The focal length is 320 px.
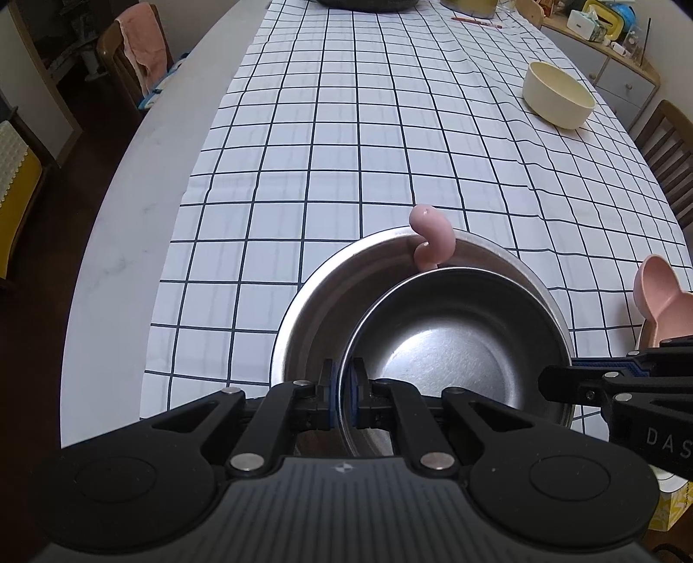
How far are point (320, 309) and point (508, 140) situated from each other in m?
0.312

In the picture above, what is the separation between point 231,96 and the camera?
1.115ft

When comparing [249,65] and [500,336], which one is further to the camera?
[249,65]

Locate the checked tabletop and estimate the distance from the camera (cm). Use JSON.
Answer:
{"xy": [346, 151], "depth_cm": 29.8}

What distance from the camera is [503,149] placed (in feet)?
1.015

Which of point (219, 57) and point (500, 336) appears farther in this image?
point (219, 57)

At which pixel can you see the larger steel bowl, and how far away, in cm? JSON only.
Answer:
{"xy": [320, 303], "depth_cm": 17.7}

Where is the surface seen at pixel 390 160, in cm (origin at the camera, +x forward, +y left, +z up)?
(29.5, -4.6, 12.7)

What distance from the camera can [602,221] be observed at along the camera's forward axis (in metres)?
0.278

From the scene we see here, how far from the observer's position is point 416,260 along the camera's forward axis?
180 millimetres

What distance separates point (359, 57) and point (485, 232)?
1.063 feet

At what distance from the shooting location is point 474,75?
1.201 ft

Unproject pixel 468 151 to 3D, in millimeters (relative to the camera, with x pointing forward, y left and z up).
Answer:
(305, -134, 149)

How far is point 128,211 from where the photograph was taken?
274mm

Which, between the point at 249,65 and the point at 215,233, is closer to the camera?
the point at 215,233

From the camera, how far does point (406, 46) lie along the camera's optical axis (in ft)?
1.311

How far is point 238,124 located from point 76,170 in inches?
68.95

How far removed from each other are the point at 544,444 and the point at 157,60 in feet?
4.059

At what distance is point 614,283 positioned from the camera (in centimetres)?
24.9
